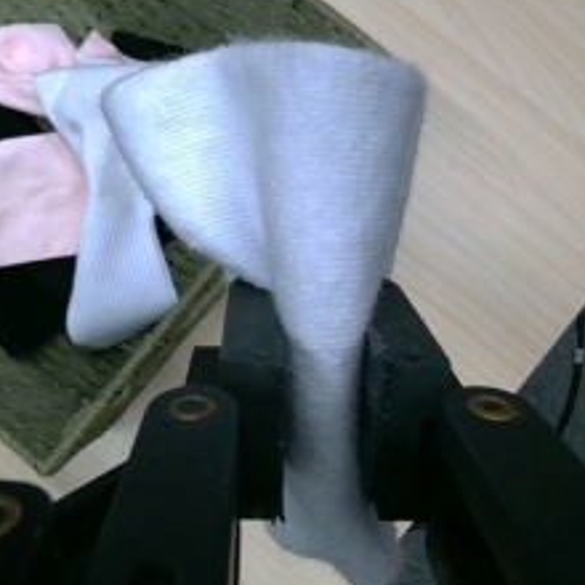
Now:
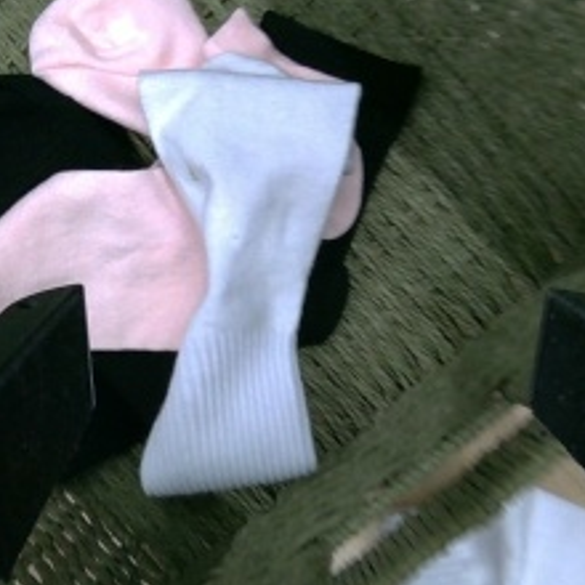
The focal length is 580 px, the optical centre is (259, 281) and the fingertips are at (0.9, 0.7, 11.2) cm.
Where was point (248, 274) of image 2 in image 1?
[113, 180]
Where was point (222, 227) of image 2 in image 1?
[92, 153]
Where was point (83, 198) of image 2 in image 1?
[8, 156]
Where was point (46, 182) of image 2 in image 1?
out of view
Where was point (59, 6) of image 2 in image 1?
out of view
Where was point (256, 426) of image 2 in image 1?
[135, 279]
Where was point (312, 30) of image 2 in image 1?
[145, 39]
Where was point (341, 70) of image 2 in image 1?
[162, 57]
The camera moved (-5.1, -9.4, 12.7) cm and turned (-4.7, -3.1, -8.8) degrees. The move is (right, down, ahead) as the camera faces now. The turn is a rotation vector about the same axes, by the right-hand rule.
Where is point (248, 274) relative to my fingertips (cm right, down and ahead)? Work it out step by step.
Match in image 1: (113, 180)
Lens distortion: small
Without the rotation = (113, 180) rotated by (4.7, 3.1, 8.8) degrees = (164, 113)
Disparity in y = 113 - 274 = -161 px
Pixels from centre = 113 - 281 = -168 px
Depth = (focal length * move down - pixels from centre * move ahead) / disparity = (580 * (-9.4) - (-168) * 12.7) / (-161) = (-5452 - (-2133.6)) / (-161) = -3318.4 / (-161) = 20.6 cm
Right of the camera = (x - centre x) * depth / focal length = (248 - 259) * 20.6 / 580 = -0.4 cm
Down from the camera = (y - centre y) * depth / focal length = (274 - 281) * 20.6 / 580 = -0.2 cm
From the fingertips = (right, down, depth) - fingertips = (-0.4, -0.2, 20.6) - (0.9, 0.7, 11.2) = (-1.3, -0.9, 9.4) cm
Between the fingers? no
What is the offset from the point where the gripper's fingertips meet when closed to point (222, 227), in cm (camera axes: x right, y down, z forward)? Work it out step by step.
Match in image 1: (92, 153)
Lens distortion: small
Without the rotation = (92, 153) rotated by (4.7, 3.1, 8.8) degrees = (147, 82)
Disparity in y = 82 - 227 = -145 px
Pixels from centre = 82 - 281 = -199 px
Depth = (focal length * move down - pixels from centre * move ahead) / disparity = (580 * (-9.4) - (-199) * 12.7) / (-145) = (-5452 - (-2527.3)) / (-145) = -2924.7 / (-145) = 20.2 cm
Right of the camera = (x - centre x) * depth / focal length = (222 - 259) * 20.2 / 580 = -1.3 cm
Down from the camera = (y - centre y) * depth / focal length = (227 - 281) * 20.2 / 580 = -1.9 cm
From the fingertips = (right, down, depth) - fingertips = (-1.3, -1.9, 20.2) - (0.9, 0.7, 11.2) = (-2.2, -2.6, 9.0) cm
Between the fingers? no
